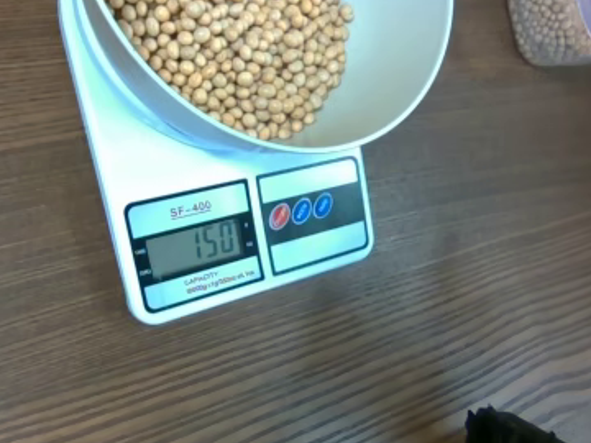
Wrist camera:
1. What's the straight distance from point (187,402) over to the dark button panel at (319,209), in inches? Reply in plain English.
5.0 inches or so.
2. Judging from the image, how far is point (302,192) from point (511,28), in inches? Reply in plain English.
My estimate is 9.5 inches.
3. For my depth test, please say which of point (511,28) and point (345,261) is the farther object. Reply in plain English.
Point (511,28) is more distant.
